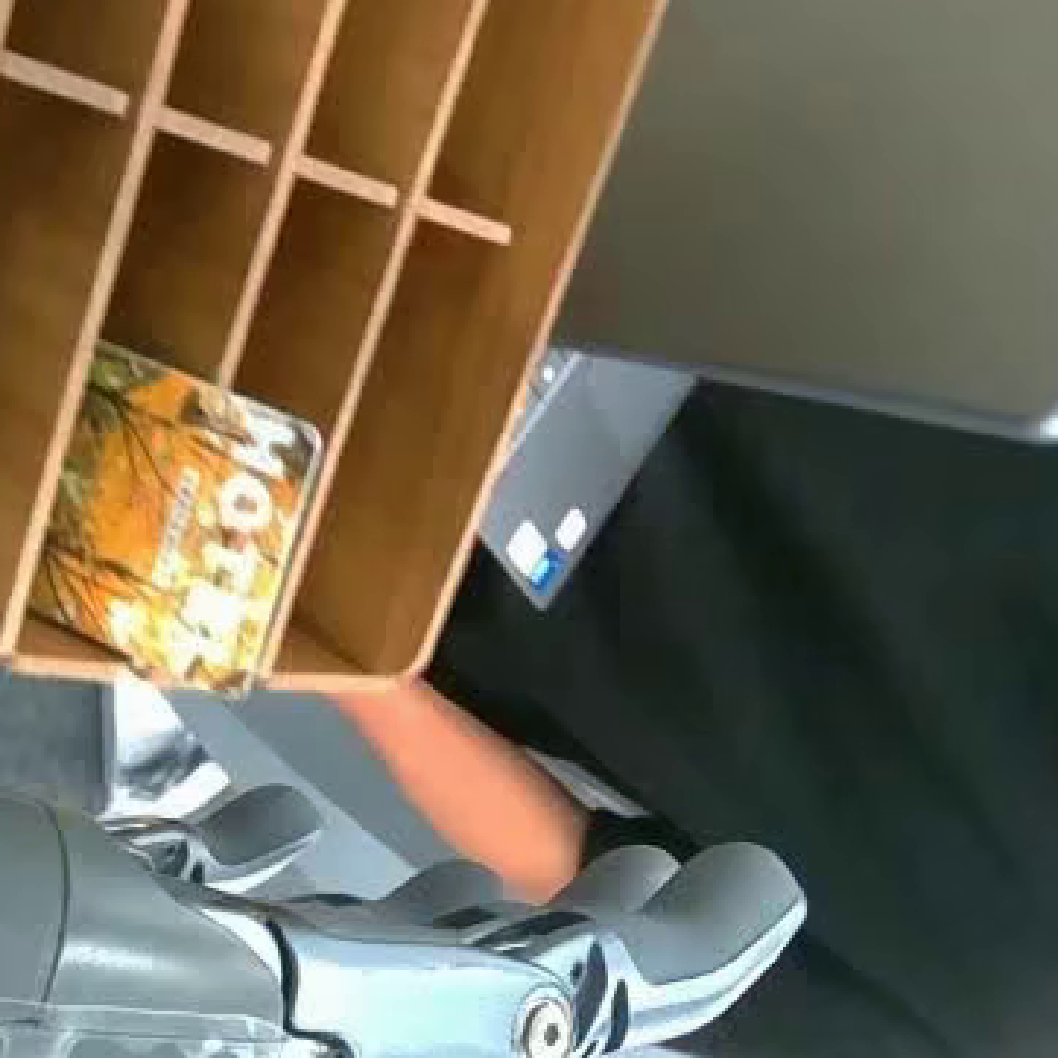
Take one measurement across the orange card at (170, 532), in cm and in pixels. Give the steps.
True span ≈ 5.5 cm
Edges: (129, 667), (215, 387)
Span in pixels = √((215 − 129)² + (667 − 387)²) = 293 px
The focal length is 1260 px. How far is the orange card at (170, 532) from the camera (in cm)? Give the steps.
Depth = focal length × true span ÷ span in pixels = 1260 × 5.5 ÷ 293 = 23.7 cm
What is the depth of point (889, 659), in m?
0.738
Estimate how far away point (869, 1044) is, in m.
0.723
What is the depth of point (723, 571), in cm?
79.7
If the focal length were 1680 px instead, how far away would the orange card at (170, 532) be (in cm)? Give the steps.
Depth = focal length × true span ÷ span in pixels = 1680 × 5.5 ÷ 293 = 31.5 cm
